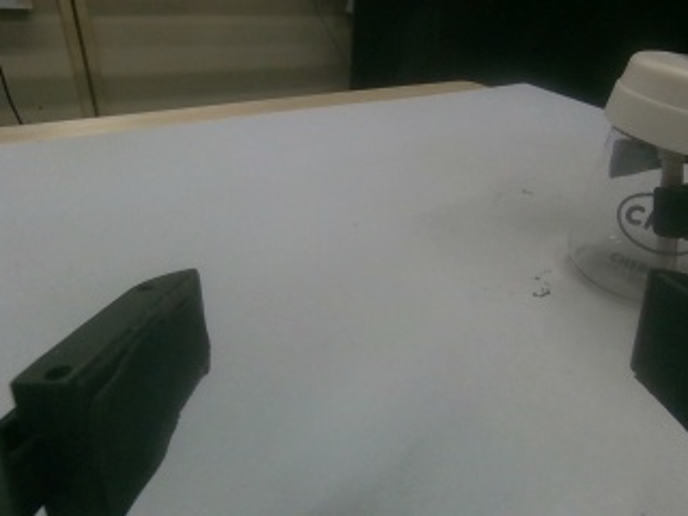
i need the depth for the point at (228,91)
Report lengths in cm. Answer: Roughly 158.5 cm.
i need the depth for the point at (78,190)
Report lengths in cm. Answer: Roughly 29.8 cm.
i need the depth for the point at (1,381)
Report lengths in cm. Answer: Roughly 17.6 cm.
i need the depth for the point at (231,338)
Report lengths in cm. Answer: Roughly 20.1 cm.
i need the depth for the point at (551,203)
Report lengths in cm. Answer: Roughly 33.6 cm.
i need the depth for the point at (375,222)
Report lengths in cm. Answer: Roughly 29.1 cm.
